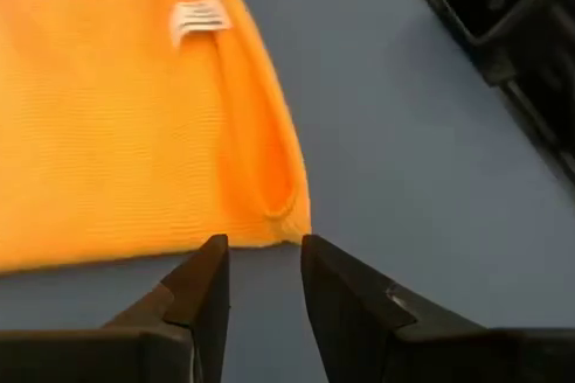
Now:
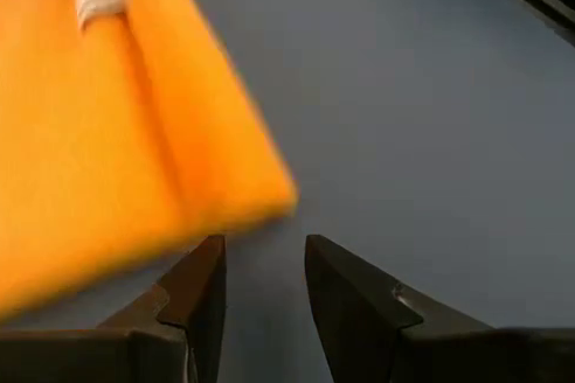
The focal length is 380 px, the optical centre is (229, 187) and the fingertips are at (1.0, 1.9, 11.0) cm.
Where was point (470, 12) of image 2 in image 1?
[462, 94]
